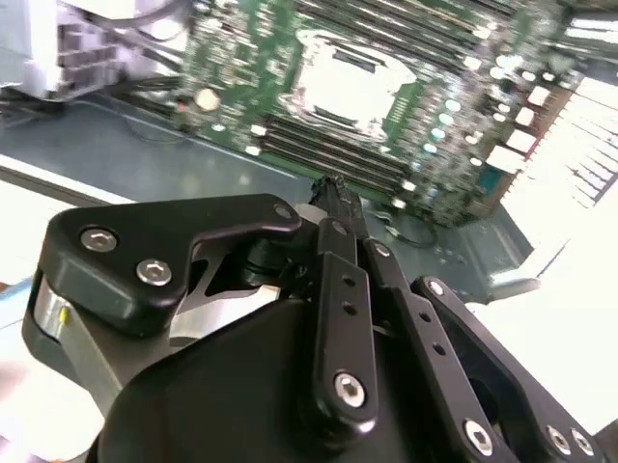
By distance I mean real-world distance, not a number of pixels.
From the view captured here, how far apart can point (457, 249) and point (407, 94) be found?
143 mm

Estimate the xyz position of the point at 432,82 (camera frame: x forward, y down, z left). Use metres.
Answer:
(0.330, -0.127, -0.108)

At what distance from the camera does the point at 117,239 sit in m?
0.077

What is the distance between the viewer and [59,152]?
0.288 m

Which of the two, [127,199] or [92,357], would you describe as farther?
[127,199]

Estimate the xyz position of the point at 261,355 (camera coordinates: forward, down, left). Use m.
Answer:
(0.073, 0.024, 0.009)

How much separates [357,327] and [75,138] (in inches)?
12.62

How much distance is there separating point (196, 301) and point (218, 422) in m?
0.046

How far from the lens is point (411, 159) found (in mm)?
368

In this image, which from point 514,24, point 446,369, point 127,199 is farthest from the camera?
point 514,24

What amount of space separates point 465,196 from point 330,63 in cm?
18.4

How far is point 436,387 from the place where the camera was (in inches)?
2.83

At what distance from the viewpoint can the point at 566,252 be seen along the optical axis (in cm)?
24.7

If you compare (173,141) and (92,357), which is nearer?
(92,357)

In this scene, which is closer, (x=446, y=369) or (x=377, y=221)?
(x=446, y=369)

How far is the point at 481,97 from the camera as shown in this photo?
333 millimetres

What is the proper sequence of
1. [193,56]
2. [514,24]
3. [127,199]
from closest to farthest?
[127,199], [514,24], [193,56]

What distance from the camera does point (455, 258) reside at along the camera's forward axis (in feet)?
1.069

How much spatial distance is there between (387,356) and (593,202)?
216 mm

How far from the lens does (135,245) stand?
0.255 feet

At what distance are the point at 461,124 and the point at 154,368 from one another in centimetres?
34.9

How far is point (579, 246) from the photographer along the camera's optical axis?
243mm

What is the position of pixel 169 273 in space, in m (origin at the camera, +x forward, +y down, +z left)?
(0.076, 0.009, 0.027)
